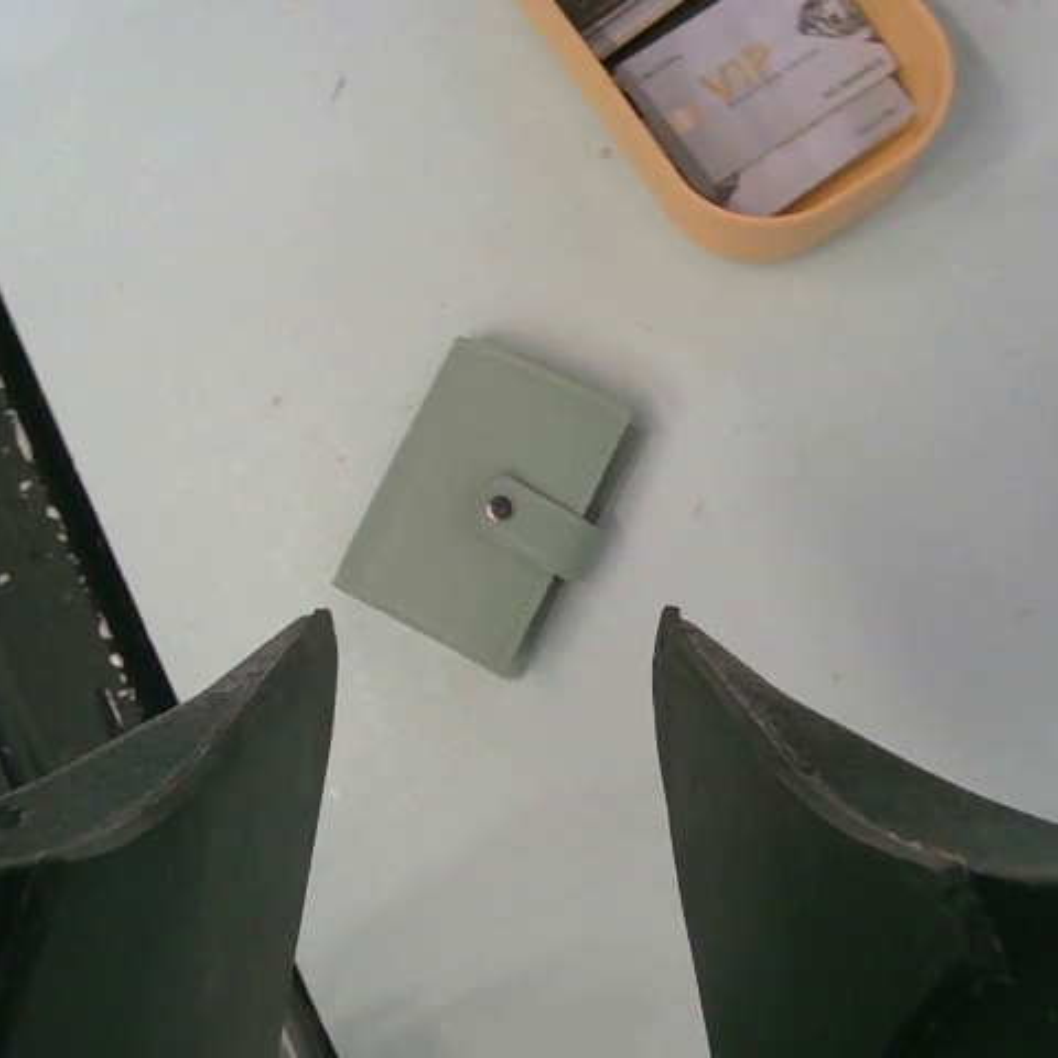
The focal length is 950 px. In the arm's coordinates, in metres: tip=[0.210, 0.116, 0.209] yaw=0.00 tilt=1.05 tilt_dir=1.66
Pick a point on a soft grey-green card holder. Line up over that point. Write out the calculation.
Soft grey-green card holder: pixel (477, 530)
Where the gripper would land: (579, 659)
Offset right in the image ~ -0.034 m
Offset up in the image ~ 0.045 m
Image right, in the arm's axes = (cos(yaw), sin(yaw)) = (cos(0.00), sin(0.00)) = (1.000, 0.000)
Image up, in the arm's axes = (-sin(yaw), cos(yaw)) = (0.000, 1.000)
Move = offset right * image right + offset up * image up = -0.034 * (1.000, 0.000) + 0.045 * (0.000, 1.000) = (-0.034, 0.045) m
New position = tip + move = (0.210, 0.116) + (-0.034, 0.045) = (0.176, 0.161) m
Length of the move = sqrt((-0.034)**2 + 0.045**2) = 0.056 m
Lined up already (within 0.02 m)? 0.056 >= 0.02, so no
